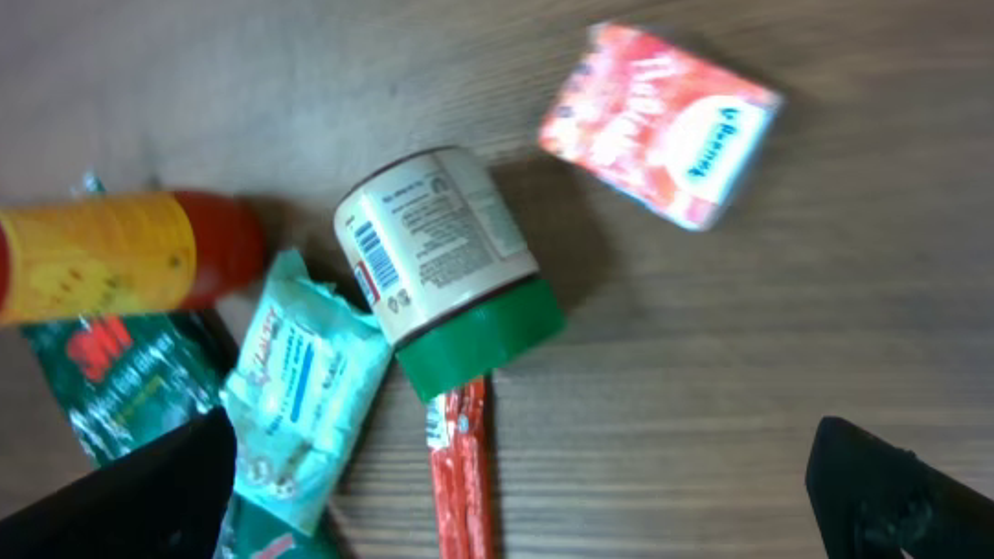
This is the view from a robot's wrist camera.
Should the green lid at (497, 330) go down or up in the frame in order to reach the small red-orange packet at (456, 420)?

down

which way from the jaws is the small red-orange packet at (456, 420) in the image, right or left?

left

